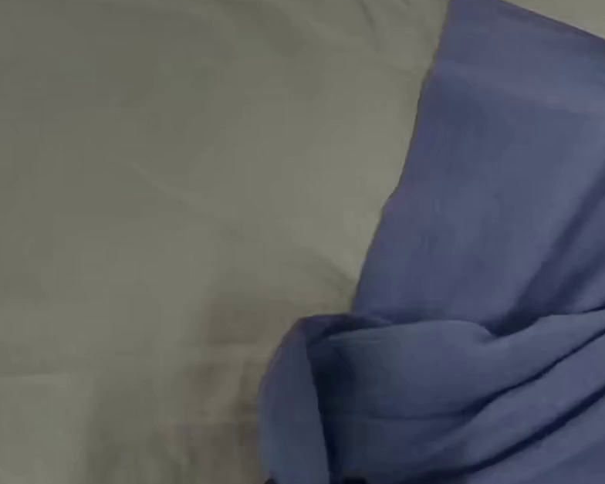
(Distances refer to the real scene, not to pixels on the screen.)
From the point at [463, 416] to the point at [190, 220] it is 128 mm.
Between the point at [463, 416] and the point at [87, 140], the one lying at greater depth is the point at [87, 140].
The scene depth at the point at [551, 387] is 147 mm.
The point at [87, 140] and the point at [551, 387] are 230 mm apart.
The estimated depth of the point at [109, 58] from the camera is 235 mm.
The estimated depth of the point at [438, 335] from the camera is 149 mm.
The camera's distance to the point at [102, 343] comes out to 140 mm.
